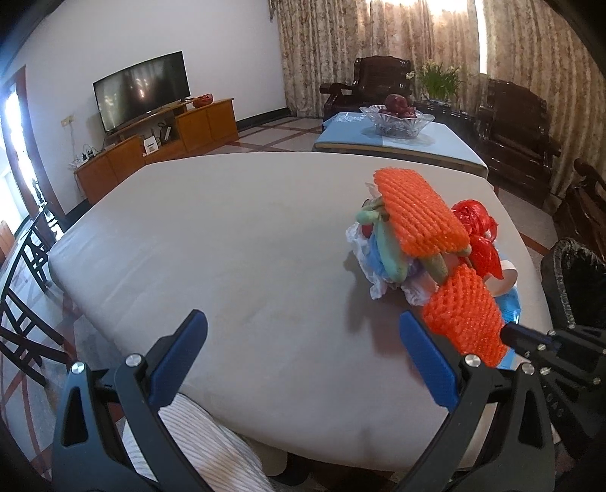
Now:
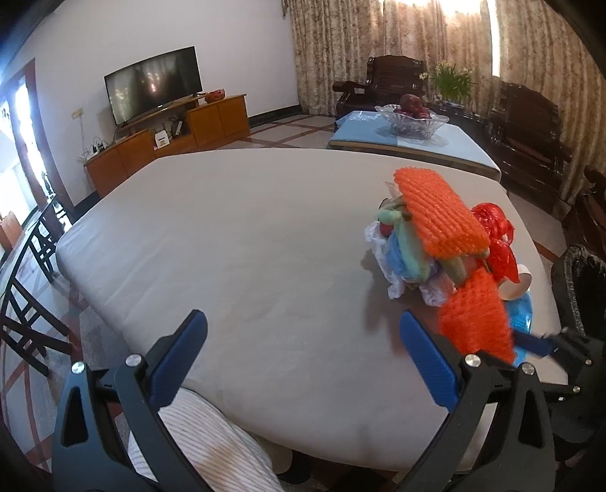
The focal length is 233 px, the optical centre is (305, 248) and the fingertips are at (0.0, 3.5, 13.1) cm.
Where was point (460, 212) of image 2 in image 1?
[438, 211]
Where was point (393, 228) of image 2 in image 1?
[373, 229]
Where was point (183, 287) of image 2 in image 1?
[174, 292]
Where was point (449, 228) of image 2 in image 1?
[426, 226]
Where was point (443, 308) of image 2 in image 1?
[426, 307]
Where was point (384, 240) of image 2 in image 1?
[366, 240]
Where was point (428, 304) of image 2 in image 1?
[411, 303]
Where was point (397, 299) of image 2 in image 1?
[379, 299]
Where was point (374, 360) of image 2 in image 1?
[361, 361]
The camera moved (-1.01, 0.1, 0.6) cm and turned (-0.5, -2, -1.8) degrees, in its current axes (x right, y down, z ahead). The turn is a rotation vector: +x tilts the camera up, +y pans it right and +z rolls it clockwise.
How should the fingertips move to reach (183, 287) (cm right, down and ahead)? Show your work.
Match in image 1: (174, 292)
Lens distortion: too large to triangulate
Estimated depth: about 29.3 cm
Right of the camera: about -17.1 cm
Down from the camera: about 5.6 cm
Offset = (right, down, depth) - fingertips = (-17.1, 5.6, 29.3) - (0.0, 3.5, 13.1) = (-17.1, 2.1, 16.2) cm
Between the fingers? no
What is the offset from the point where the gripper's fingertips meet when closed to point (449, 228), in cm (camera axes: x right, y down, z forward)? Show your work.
Match in image 1: (426, 226)
Lens distortion: too large to triangulate
Estimated depth: about 16.4 cm
Right of the camera: about 11.8 cm
Down from the camera: about -1.6 cm
Offset = (right, down, depth) - fingertips = (11.8, -1.6, 16.4) - (0.0, 3.5, 13.1) = (11.8, -5.1, 3.3) cm
Between the fingers? no
